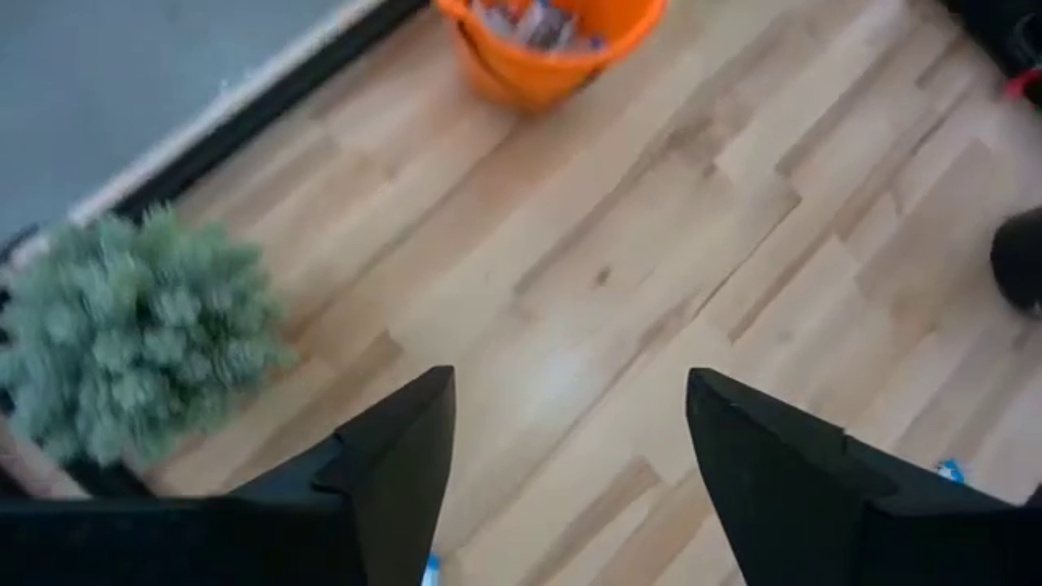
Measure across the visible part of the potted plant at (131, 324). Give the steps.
Real size: about 13.8 cm
Edge pixels: (96, 219), (173, 447)
Size in pixels = sqrt((173 - 96)^2 + (447 - 219)^2) = 241 px
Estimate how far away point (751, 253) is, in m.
0.488
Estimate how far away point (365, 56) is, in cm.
44.5
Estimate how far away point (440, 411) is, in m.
0.091
